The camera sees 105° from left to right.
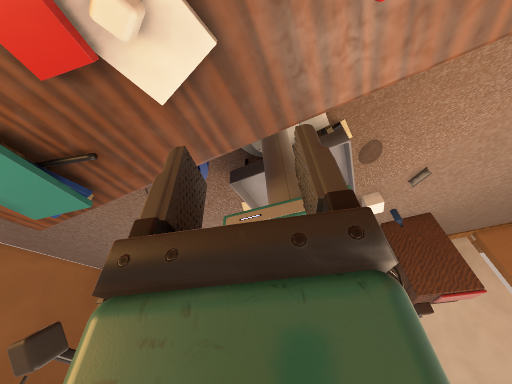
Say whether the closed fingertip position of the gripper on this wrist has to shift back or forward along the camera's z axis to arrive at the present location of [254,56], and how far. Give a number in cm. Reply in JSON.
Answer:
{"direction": "forward", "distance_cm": 19.7}

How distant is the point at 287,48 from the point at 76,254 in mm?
3726

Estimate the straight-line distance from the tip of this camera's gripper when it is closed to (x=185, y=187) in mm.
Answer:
42

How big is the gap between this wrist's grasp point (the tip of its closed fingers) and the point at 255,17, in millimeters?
284

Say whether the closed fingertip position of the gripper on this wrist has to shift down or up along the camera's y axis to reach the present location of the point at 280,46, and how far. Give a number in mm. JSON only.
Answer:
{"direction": "up", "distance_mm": 215}

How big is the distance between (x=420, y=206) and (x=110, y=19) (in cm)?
289.6

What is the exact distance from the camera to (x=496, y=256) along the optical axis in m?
2.597

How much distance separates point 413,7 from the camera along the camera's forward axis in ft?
0.947

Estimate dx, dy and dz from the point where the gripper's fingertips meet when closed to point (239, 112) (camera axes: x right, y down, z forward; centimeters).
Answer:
(-2.7, -14.2, 27.3)

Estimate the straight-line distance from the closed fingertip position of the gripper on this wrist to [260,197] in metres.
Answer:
1.485

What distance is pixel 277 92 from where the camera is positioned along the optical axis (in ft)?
1.230

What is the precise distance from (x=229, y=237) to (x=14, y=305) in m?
3.902

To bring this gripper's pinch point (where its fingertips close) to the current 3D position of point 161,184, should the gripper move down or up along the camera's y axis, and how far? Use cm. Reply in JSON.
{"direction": "down", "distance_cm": 1.8}

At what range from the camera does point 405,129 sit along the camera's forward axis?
1396mm

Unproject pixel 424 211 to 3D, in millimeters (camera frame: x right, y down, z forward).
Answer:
(2012, 233, 2331)

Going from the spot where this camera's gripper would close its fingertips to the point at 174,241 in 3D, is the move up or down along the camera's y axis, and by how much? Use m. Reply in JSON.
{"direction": "down", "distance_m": 0.039}

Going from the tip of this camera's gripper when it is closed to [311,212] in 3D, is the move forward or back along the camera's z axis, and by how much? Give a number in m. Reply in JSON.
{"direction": "back", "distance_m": 0.031}

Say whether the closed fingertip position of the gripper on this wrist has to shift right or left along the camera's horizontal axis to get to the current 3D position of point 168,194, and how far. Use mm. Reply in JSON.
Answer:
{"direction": "left", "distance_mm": 35}

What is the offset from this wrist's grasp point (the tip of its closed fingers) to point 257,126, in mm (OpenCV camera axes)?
(11, -123, 301)

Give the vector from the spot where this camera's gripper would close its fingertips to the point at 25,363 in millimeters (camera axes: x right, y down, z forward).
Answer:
(-155, 142, 8)
